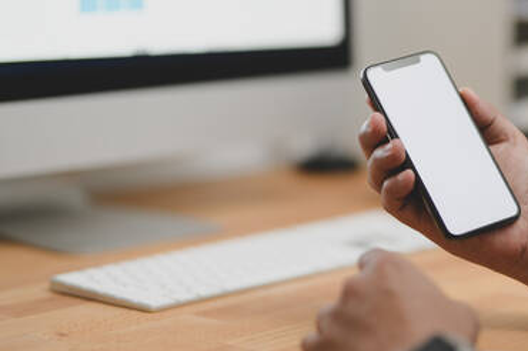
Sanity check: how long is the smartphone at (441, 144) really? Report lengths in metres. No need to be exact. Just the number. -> 0.15
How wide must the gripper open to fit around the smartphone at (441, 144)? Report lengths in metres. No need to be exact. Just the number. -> 0.06
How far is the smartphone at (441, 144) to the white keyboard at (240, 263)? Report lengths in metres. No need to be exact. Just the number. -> 0.23
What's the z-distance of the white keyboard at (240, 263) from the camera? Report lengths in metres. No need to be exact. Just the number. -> 1.23
